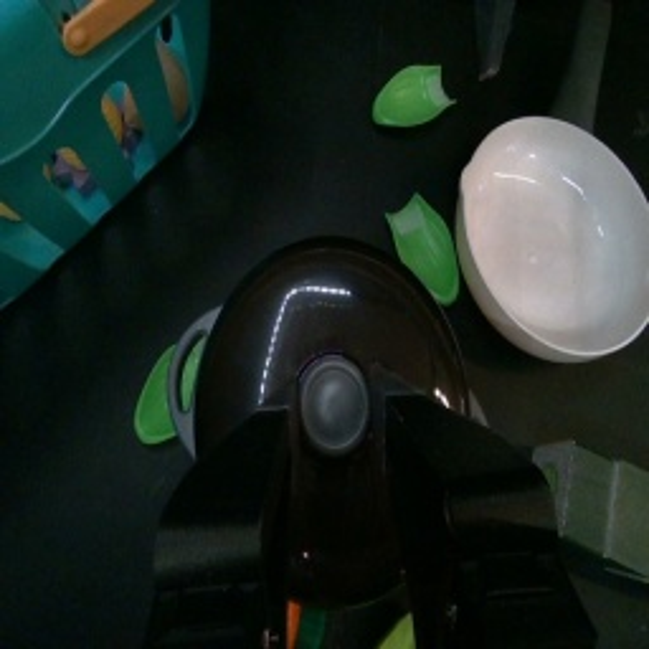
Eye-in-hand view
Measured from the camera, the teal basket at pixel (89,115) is 16.5 cm away.
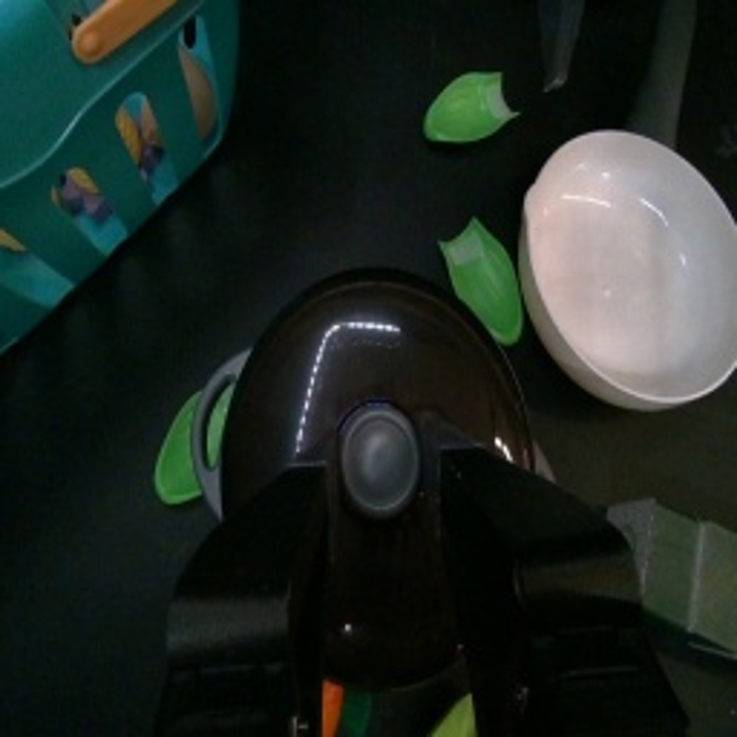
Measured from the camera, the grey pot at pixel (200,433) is 17.2 cm away.
